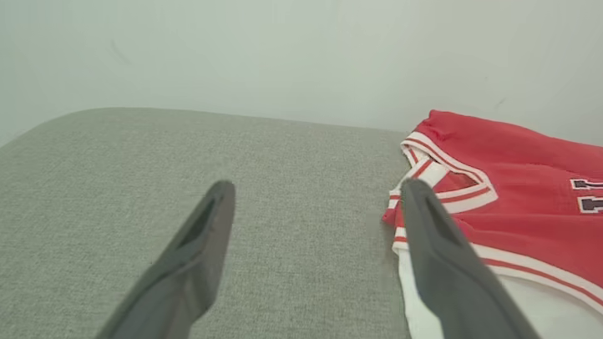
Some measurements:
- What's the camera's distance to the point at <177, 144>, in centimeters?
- Somewhere near 39.3 centimeters.
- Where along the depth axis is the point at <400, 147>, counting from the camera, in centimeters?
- Maybe 41.6 centimeters.
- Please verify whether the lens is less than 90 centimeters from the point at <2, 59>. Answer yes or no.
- Yes
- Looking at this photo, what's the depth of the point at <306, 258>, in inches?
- I'd estimate 10.3 inches.
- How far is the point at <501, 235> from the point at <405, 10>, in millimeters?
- Looks like 406 millimeters.
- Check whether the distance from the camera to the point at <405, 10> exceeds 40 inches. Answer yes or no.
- No
